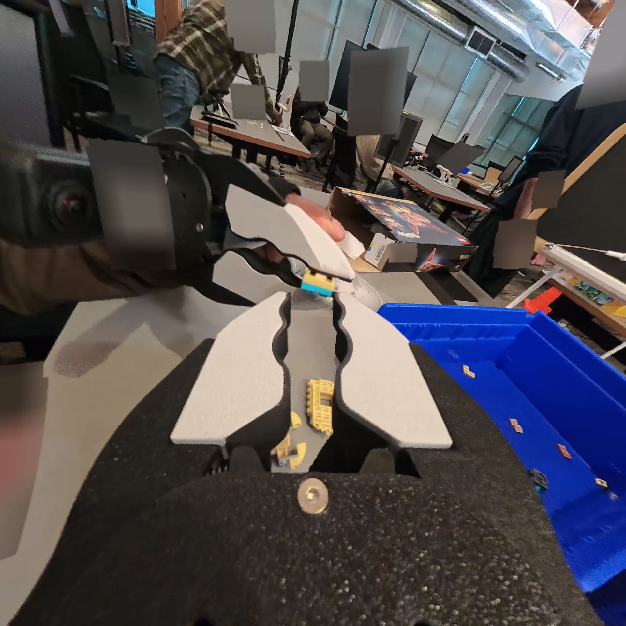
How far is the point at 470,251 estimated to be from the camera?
25.12 inches

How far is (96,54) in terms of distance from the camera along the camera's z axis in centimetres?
176.4

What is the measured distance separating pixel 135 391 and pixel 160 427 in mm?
211

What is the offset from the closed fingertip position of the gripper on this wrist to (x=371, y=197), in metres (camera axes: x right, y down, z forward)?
(0.150, -0.288, 0.532)

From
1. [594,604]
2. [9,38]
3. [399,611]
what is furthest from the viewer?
[9,38]

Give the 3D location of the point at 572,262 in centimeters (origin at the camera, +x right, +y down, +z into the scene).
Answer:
(41.5, -8.1, 42.1)

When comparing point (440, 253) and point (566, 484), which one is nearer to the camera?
point (566, 484)

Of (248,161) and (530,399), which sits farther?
(248,161)

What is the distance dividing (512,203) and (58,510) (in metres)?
1.77

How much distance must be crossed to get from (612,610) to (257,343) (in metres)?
0.34

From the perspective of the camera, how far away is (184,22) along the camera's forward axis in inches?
56.91

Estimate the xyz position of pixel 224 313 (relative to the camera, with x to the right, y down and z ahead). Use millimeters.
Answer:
(-113, 1, 335)

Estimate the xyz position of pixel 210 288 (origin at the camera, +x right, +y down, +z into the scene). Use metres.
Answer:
(-0.073, -0.017, 0.187)

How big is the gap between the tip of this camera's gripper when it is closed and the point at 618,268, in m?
0.52

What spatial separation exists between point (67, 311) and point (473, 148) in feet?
10.78

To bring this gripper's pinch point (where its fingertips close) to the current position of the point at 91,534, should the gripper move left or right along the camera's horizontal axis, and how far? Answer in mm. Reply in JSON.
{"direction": "left", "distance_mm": 39}

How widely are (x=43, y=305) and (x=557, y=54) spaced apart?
7.68 metres

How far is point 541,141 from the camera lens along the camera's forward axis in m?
1.18

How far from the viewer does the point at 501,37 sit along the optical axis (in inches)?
180.61

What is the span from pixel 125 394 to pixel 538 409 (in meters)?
0.51

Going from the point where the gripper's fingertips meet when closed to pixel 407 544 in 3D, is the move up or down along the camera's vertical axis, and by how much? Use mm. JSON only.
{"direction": "down", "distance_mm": 47}

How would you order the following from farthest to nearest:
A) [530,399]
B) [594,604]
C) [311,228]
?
[530,399] > [594,604] > [311,228]

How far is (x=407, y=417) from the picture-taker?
0.227ft

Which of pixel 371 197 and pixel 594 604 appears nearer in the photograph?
pixel 594 604

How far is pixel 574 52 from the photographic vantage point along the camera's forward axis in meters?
4.37

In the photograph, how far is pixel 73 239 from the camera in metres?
0.14

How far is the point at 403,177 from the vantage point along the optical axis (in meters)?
2.43
